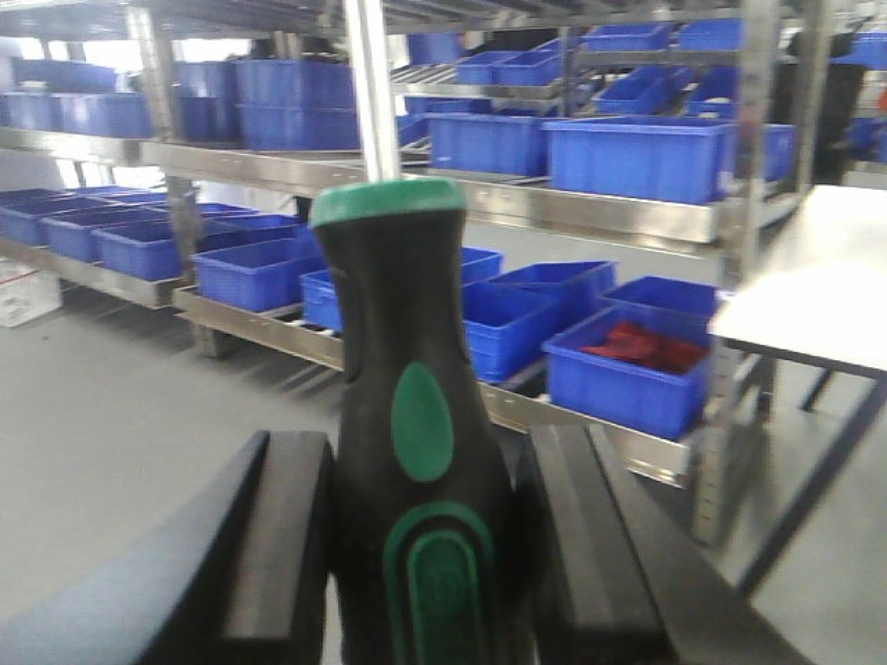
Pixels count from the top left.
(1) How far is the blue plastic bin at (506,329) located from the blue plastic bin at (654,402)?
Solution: It comes to 41.5 centimeters.
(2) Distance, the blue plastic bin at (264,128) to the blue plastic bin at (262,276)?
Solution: I'd say 58.4 centimeters.
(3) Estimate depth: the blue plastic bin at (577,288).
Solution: I'd say 211.9 centimeters.
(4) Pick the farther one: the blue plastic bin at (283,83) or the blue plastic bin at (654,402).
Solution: I think the blue plastic bin at (283,83).
